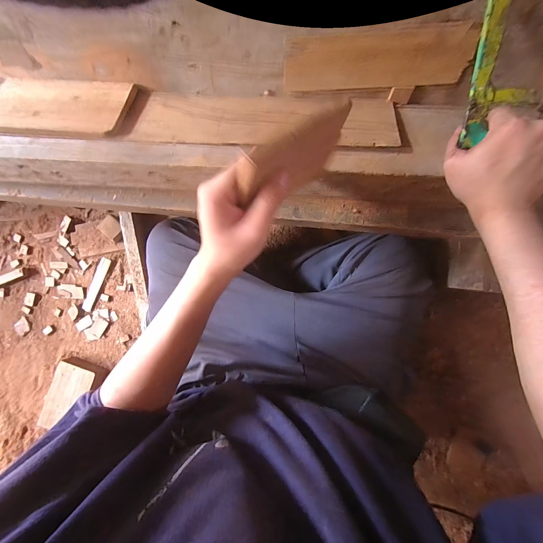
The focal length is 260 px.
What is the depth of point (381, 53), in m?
0.354
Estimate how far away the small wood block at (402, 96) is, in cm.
37.9
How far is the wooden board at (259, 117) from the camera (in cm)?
37.7
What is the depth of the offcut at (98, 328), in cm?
72.9
